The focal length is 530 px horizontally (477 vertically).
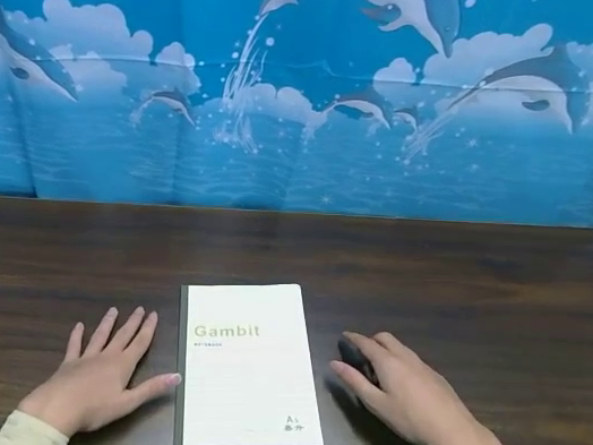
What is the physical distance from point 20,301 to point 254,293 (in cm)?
28.1

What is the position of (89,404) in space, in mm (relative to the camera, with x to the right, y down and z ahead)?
(-182, 179, 448)

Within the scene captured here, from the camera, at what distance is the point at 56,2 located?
0.501m

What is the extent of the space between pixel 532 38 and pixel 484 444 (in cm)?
42.9

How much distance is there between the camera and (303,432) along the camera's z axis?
53.5 centimetres

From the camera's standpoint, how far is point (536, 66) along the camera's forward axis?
620 millimetres

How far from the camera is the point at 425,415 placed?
1.627 ft

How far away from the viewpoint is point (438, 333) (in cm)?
66.0

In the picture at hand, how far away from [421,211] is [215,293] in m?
0.325

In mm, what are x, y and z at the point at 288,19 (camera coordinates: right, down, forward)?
(-11, -233, 559)

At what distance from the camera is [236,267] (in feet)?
2.214

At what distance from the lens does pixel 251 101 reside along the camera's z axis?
64.2cm

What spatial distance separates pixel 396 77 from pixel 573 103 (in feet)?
0.669

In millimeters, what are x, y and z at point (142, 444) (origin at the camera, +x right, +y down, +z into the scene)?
(-152, 246, 511)

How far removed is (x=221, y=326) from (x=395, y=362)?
192 millimetres

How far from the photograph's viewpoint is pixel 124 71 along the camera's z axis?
57.9cm

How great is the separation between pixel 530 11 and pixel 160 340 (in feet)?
1.732

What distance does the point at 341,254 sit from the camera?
725 mm
